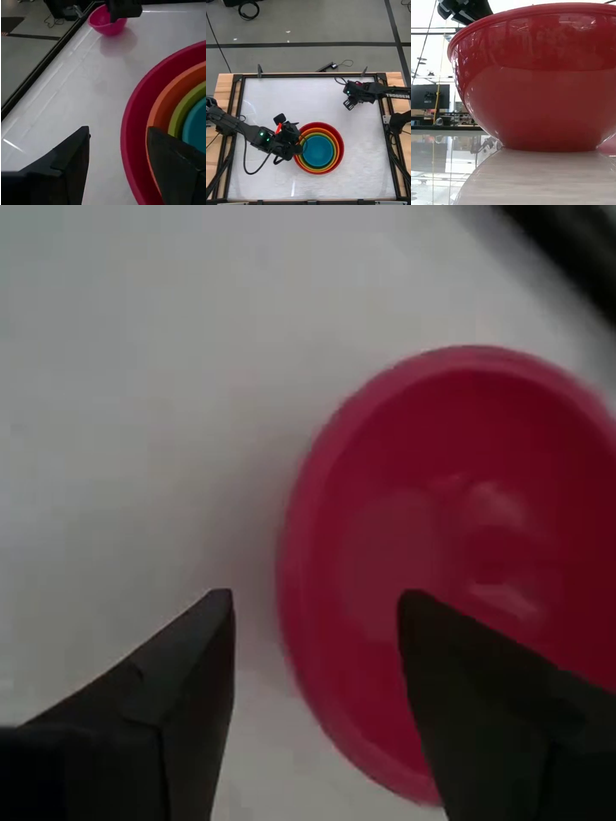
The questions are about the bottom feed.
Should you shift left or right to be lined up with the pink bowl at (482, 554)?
Right.
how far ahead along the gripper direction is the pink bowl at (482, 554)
73mm.
